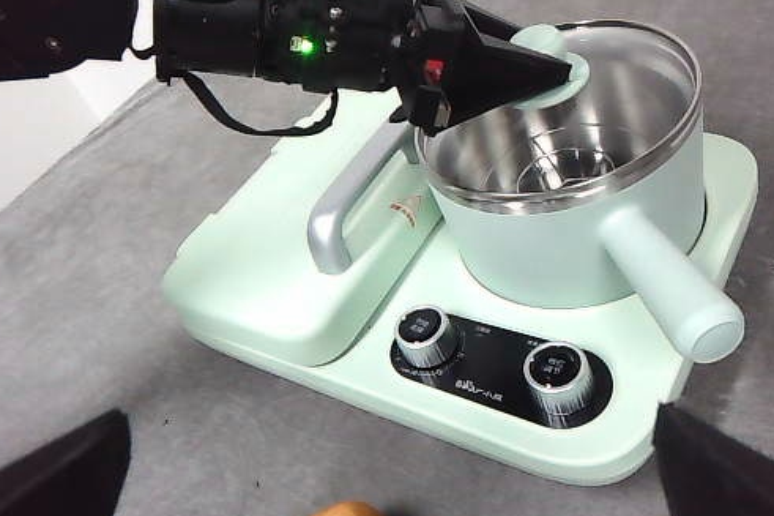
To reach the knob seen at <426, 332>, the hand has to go right.
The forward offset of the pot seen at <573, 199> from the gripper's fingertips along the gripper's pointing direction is 23.3 centimeters.
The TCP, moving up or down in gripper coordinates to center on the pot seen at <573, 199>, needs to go 2.7 centimeters down.
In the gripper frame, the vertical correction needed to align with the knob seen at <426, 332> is 11.7 centimeters down.
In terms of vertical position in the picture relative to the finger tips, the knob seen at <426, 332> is further up.
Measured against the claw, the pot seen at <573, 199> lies right.
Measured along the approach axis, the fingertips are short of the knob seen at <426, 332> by 26.7 centimeters.
